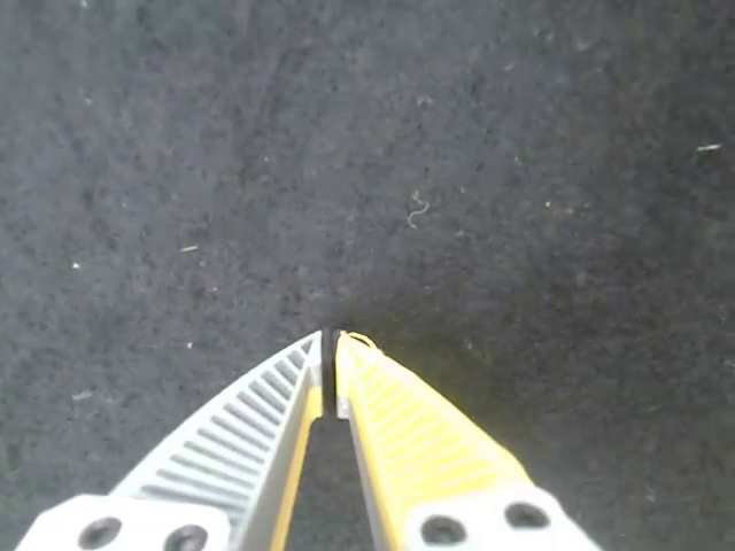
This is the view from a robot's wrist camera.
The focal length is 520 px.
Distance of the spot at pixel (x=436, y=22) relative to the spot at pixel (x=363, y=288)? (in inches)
about 2.3 inches

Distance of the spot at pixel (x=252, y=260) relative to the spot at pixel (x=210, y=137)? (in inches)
about 1.1 inches

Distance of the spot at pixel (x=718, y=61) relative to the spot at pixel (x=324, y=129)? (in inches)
about 3.2 inches

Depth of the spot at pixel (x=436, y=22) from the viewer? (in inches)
about 4.1 inches

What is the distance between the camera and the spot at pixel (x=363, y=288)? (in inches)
about 4.8 inches

